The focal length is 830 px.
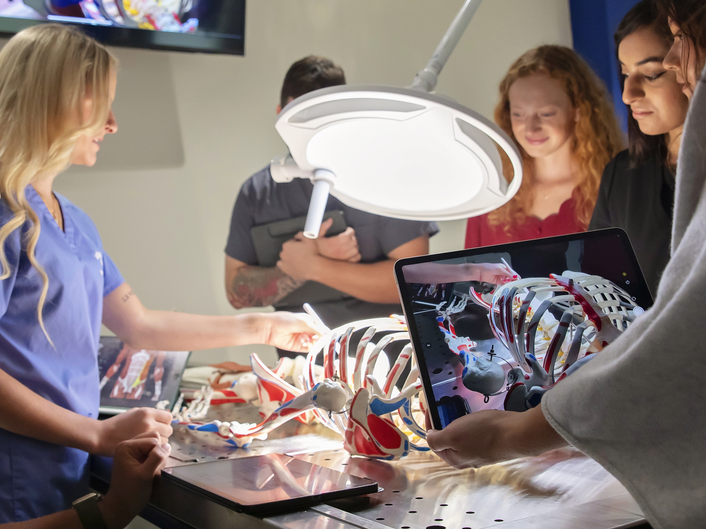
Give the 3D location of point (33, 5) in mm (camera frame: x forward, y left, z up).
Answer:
(2733, 1100, 892)

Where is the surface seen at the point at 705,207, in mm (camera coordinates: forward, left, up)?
(682, -272, 46)

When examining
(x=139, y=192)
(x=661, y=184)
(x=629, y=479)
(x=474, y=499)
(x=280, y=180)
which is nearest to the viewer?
(x=629, y=479)

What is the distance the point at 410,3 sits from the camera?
3915 millimetres

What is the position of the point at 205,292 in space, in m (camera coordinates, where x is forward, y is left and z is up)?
(3.35, 0.60, -0.11)

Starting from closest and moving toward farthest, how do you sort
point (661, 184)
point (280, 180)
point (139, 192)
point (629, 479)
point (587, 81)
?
point (629, 479), point (280, 180), point (661, 184), point (587, 81), point (139, 192)

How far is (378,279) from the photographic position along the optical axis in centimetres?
236

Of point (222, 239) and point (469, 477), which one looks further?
point (222, 239)

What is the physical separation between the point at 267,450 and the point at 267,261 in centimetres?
124

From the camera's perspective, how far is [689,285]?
0.66m

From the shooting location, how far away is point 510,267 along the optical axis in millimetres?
1190

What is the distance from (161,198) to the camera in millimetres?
3238

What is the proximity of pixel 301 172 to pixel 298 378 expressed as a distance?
18.8 inches

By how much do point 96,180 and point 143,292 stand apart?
48 cm

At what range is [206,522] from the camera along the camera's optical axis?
1.06 m

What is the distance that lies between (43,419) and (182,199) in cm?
207

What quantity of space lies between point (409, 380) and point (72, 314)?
594 mm

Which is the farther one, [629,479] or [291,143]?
[291,143]

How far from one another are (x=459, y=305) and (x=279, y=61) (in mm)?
2581

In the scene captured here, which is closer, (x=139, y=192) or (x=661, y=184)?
(x=661, y=184)

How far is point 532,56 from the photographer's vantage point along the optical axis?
2.46m

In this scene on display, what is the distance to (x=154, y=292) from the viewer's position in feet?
10.7

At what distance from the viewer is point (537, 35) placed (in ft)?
14.3
